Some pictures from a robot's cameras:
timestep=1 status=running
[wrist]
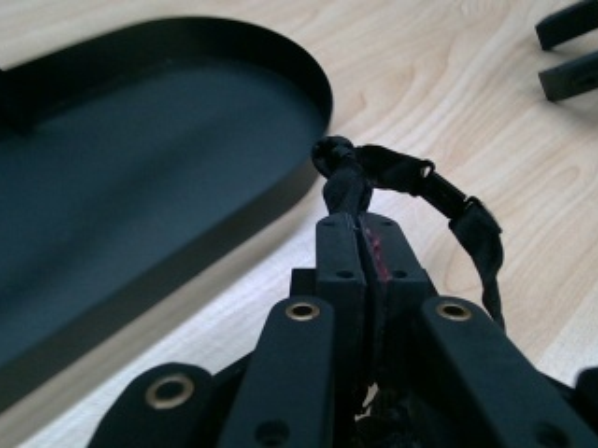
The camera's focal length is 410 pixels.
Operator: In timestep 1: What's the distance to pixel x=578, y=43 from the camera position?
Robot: 31.4 centimeters.
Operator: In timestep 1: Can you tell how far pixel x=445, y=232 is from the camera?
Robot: 20.7 centimeters.
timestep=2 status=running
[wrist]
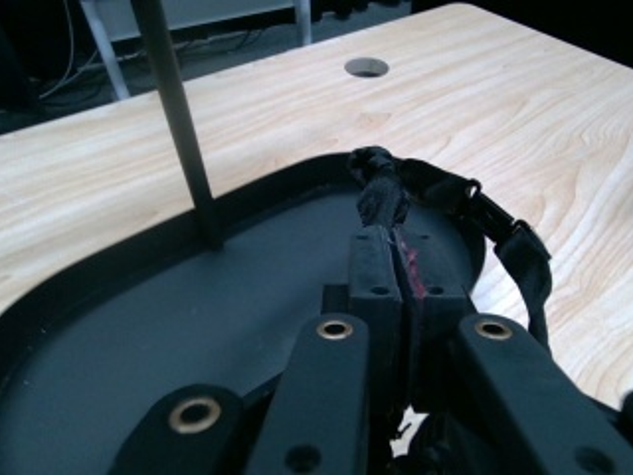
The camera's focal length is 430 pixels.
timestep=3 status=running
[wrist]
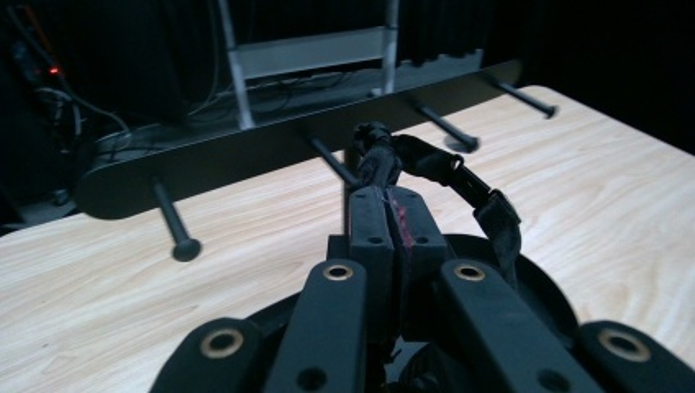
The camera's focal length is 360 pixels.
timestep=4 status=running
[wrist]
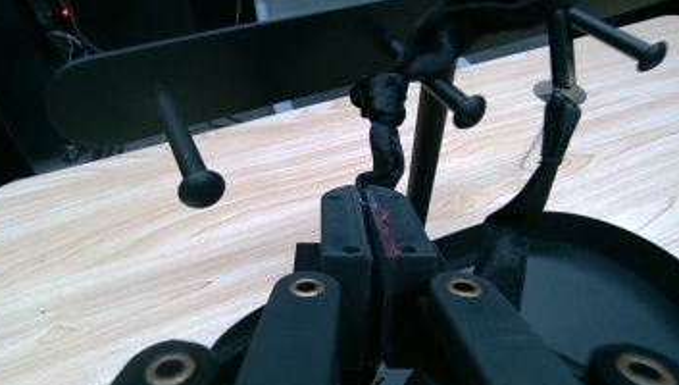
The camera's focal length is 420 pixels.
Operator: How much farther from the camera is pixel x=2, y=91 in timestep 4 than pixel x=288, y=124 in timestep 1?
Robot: 84.9 centimeters.
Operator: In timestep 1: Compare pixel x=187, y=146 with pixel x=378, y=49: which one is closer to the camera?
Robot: Pixel x=187, y=146.
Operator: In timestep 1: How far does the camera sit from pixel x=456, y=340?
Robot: 6.2 centimeters.
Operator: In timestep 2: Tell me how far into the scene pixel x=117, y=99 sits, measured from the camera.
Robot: 158.4 centimeters.
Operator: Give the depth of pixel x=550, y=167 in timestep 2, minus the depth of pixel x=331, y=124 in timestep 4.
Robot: -5.5 centimeters.
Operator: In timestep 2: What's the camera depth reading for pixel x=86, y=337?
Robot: 25.2 centimeters.
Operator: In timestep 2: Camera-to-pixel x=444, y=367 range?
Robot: 7.9 centimeters.
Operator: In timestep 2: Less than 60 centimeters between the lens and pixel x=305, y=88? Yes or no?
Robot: Yes.
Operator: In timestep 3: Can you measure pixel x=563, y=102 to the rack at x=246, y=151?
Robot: 60.1 centimeters.
